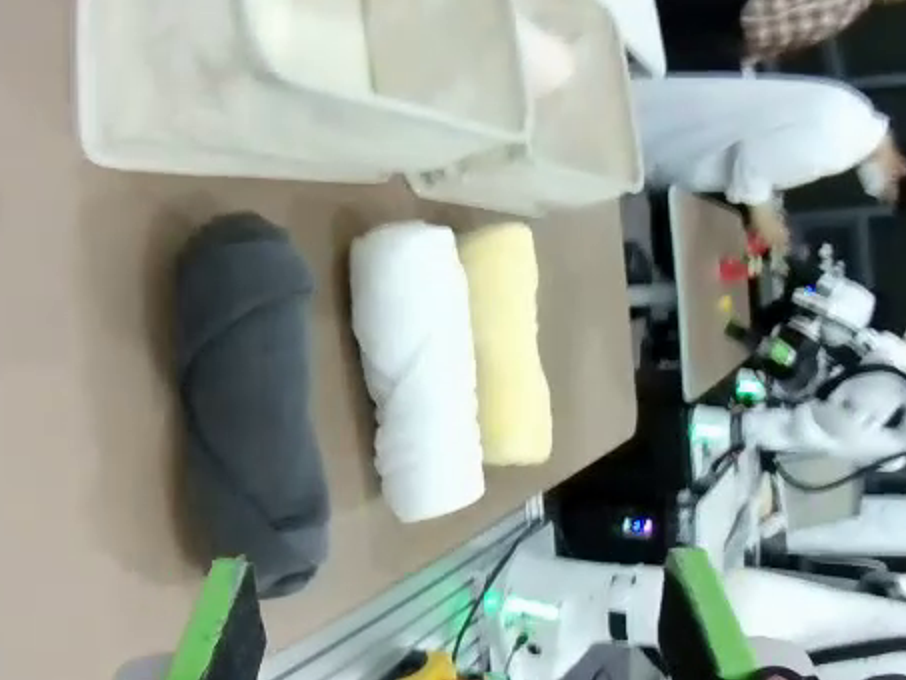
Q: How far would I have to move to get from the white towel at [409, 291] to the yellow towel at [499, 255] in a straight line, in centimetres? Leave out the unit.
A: 13.7
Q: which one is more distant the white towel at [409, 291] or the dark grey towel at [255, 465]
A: white towel
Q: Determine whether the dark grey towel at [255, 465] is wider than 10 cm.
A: No
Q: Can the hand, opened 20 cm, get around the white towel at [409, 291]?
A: Yes
